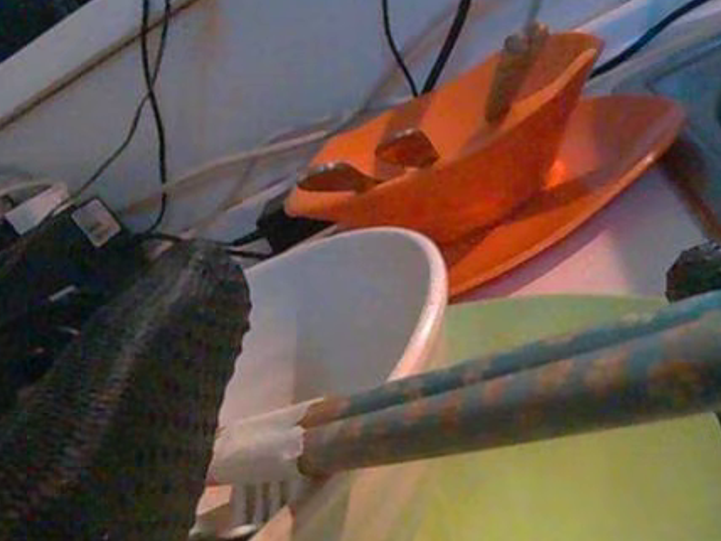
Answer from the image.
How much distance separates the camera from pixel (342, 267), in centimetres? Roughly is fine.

about 20 cm

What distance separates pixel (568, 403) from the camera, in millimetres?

about 67 mm

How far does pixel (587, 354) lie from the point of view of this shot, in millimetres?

about 66 mm

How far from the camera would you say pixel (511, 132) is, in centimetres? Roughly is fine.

about 28 cm

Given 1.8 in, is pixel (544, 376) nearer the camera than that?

no

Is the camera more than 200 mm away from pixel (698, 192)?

yes

